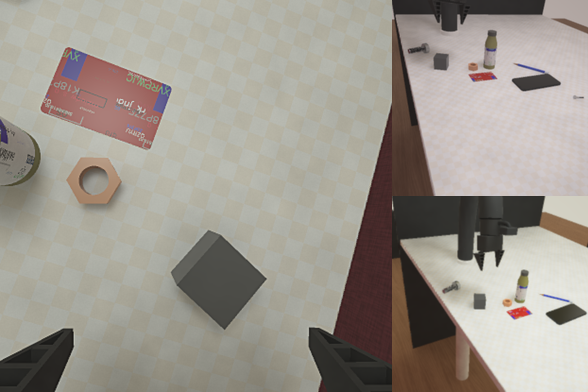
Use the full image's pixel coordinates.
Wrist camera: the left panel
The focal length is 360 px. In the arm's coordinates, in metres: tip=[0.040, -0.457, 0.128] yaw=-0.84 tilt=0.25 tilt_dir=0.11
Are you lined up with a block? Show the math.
Block: pixel (217, 278)
Where the gripper would land: (163, 264)
Error right in the picture: about 0.033 m
Error up in the picture: about -0.002 m
Picture right, in the arm's axes = (cos(yaw), sin(yaw)) = (cos(-0.84), sin(-0.84)) = (0.667, -0.745)
Picture up, in the arm's axes = (-sin(yaw), cos(yaw)) = (0.745, 0.667)
Move = error right * picture right + error up * picture up = 0.033 * (0.667, -0.745) + (-0.002) * (0.745, 0.667) = (0.021, -0.026) m
Goal = tip + move = (0.040, -0.457) + (0.021, -0.026) = (0.061, -0.483) m
Length of the move = sqrt(0.021^2 + (-0.026)^2) = 0.033 m
Lined up (within 0.02 m)? 0.033 >= 0.02, so no
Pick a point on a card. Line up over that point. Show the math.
Card: pixel (106, 98)
Where the gripper would land: (163, 264)
Error right in the picture: about -0.044 m
Error up in the picture: about 0.126 m
Picture right, in the arm's axes = (cos(yaw), sin(yaw)) = (cos(-0.84), sin(-0.84)) = (0.667, -0.745)
Picture up, in the arm's axes = (-sin(yaw), cos(yaw)) = (0.745, 0.667)
Move = error right * picture right + error up * picture up = -0.044 * (0.667, -0.745) + 0.126 * (0.745, 0.667) = (0.065, 0.117) m
Goal = tip + move = (0.040, -0.457) + (0.065, 0.117) = (0.105, -0.340) m
Length of the move = sqrt(0.065^2 + 0.117^2) = 0.134 m
Lined up before the move (within 0.02 m)? 0.134 >= 0.02, so no
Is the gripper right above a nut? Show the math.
Nut: pixel (80, 176)
Where the gripper would land: (163, 264)
Error right in the picture: about -0.060 m
Error up in the picture: about 0.065 m
Picture right, in the arm's axes = (cos(yaw), sin(yaw)) = (cos(-0.84), sin(-0.84)) = (0.667, -0.745)
Picture up, in the arm's axes = (-sin(yaw), cos(yaw)) = (0.745, 0.667)
Move = error right * picture right + error up * picture up = -0.060 * (0.667, -0.745) + 0.065 * (0.745, 0.667) = (0.008, 0.088) m
Goal = tip + move = (0.040, -0.457) + (0.008, 0.088) = (0.048, -0.369) m
Length of the move = sqrt(0.008^2 + 0.088^2) = 0.088 m
Lined up (within 0.02 m)? 0.088 >= 0.02, so no
